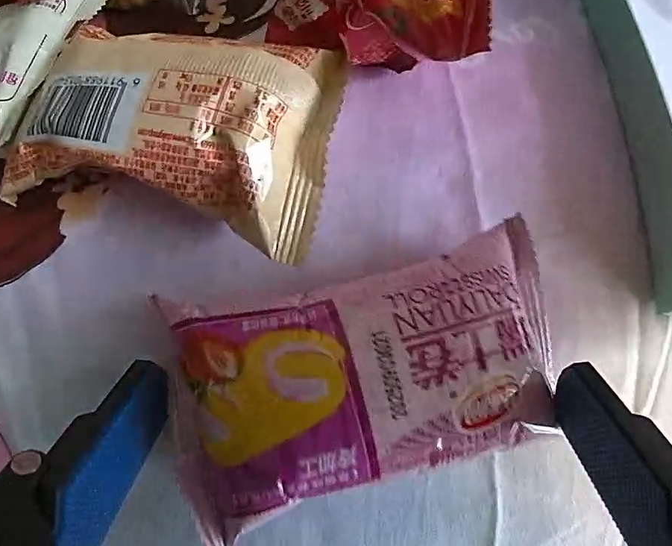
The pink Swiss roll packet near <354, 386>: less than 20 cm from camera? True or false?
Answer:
true
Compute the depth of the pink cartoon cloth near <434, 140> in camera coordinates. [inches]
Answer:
5.5 in
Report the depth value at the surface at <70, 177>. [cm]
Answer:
12.6 cm
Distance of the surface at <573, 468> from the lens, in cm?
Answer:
12.4 cm
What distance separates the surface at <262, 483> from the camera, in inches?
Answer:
3.5 in
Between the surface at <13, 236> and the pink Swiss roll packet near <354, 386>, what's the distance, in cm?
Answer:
11.5 cm
